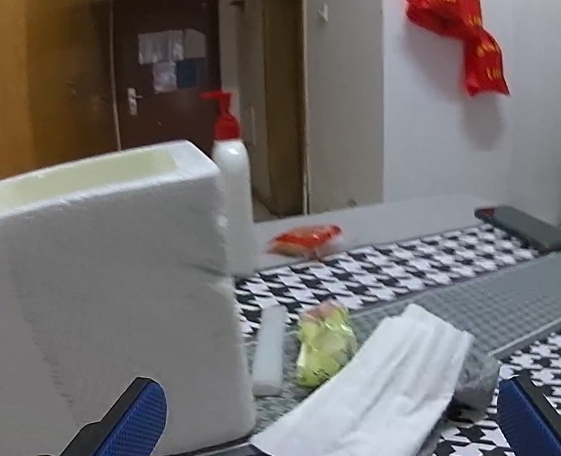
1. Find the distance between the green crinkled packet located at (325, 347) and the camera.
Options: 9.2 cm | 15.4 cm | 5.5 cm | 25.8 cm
25.8 cm
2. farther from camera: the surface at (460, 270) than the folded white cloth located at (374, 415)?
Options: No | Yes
Yes
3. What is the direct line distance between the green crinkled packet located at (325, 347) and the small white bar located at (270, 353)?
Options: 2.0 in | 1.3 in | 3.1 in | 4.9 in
2.0 in
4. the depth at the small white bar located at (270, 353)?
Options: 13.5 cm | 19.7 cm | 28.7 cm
28.7 cm
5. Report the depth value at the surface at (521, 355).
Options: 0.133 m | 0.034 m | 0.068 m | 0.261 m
0.261 m
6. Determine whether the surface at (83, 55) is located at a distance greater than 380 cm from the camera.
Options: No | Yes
No
